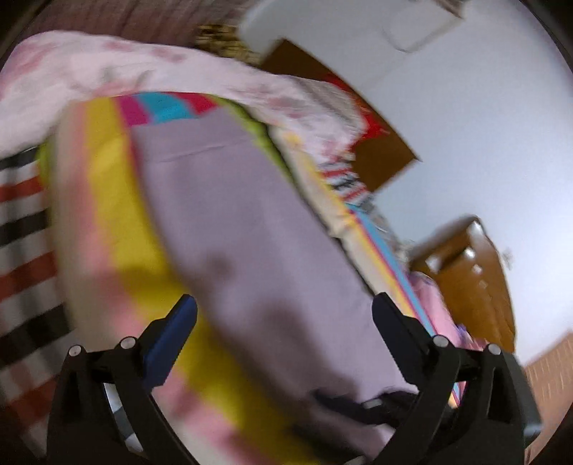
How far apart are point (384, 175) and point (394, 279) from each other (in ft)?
4.131

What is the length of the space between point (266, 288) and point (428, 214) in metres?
1.651

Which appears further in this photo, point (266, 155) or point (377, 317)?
point (266, 155)

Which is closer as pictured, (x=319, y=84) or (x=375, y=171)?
(x=319, y=84)

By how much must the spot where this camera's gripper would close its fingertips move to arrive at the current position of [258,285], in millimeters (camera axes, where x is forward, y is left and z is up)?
(48, 21, -6)

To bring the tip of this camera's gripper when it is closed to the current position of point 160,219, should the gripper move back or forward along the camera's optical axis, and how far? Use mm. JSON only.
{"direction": "forward", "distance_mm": 23}

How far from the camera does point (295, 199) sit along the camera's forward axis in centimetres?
28.4

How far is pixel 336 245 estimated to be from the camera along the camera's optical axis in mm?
298

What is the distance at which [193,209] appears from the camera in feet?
0.575

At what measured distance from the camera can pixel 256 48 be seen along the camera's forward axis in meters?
1.460

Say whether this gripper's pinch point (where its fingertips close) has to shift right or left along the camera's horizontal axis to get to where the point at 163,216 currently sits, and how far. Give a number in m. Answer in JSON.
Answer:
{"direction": "left", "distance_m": 0.095}

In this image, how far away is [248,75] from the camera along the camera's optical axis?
3.142ft

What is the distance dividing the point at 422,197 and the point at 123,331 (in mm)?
1736

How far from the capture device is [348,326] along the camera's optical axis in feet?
0.734

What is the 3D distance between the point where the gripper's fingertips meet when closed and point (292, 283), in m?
0.073

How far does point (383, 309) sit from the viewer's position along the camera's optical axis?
9.8 cm

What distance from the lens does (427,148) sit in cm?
125.3

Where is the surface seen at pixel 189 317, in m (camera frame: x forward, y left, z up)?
(0.096, 0.046, -0.040)

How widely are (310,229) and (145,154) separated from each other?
203 mm

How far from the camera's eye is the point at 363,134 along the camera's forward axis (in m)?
1.277

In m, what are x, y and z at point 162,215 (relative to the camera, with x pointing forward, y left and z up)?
(0.155, 0.096, 0.017)

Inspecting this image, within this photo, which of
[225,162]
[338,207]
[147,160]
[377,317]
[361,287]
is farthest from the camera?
[338,207]

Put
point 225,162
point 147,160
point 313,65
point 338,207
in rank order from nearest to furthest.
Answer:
point 147,160, point 225,162, point 338,207, point 313,65

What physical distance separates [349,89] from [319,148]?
752 millimetres

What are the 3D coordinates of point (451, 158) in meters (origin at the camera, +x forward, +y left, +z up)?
(1.183, -1.198, 0.559)

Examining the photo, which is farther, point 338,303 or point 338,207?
point 338,207

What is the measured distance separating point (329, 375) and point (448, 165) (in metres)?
1.667
